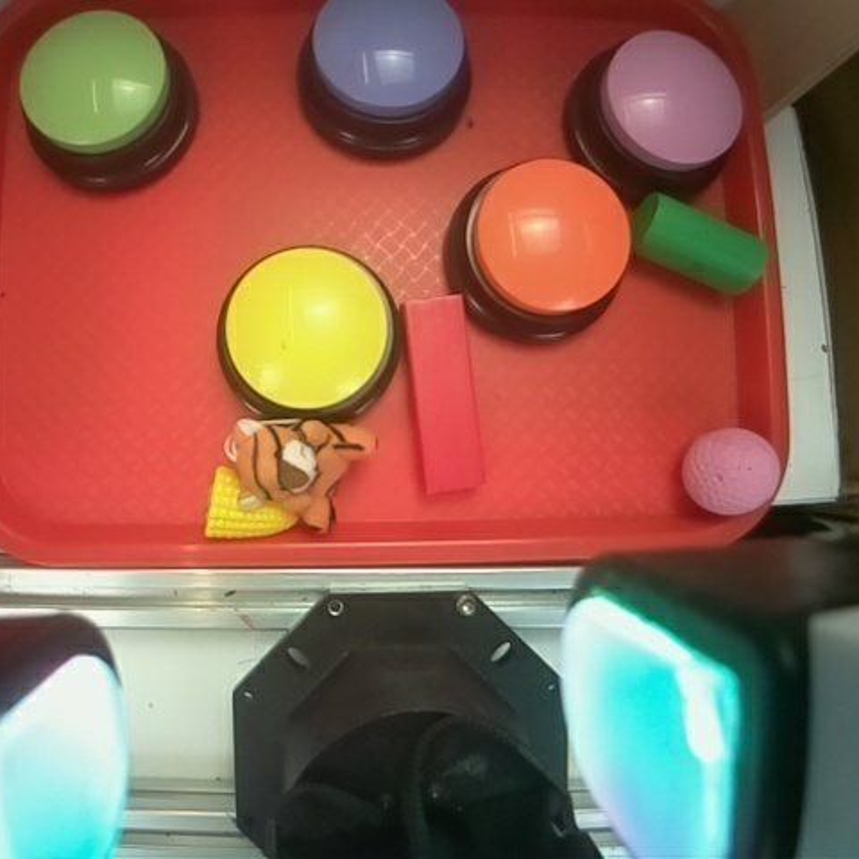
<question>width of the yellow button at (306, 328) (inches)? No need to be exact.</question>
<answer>3</answer>
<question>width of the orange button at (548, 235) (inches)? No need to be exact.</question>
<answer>3</answer>
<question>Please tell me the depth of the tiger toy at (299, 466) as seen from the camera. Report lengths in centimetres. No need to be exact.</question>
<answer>25</answer>
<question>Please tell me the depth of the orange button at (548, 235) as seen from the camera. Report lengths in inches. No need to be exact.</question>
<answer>10</answer>
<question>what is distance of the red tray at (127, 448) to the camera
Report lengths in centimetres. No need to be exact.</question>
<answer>28</answer>
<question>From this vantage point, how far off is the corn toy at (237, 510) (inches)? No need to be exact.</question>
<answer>10</answer>
